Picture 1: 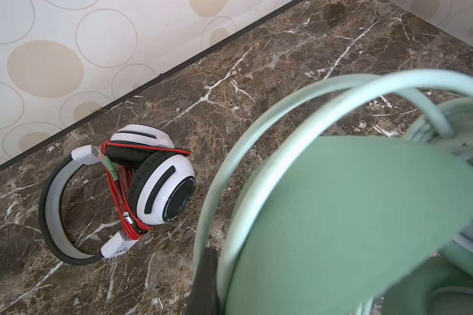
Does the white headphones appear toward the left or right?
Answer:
Left
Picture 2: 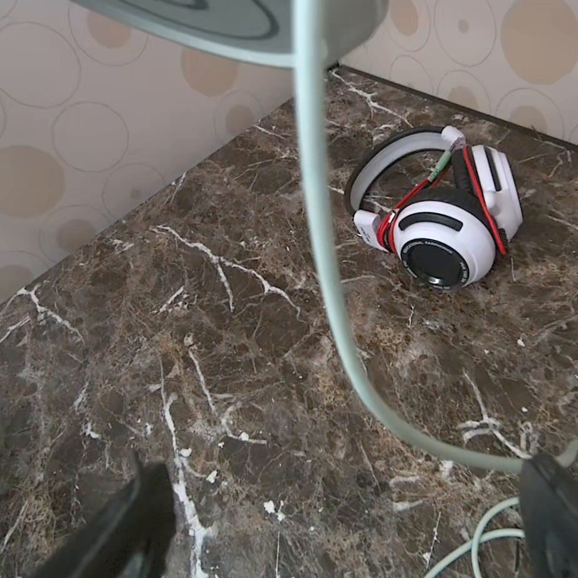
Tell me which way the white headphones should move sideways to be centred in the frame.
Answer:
Left
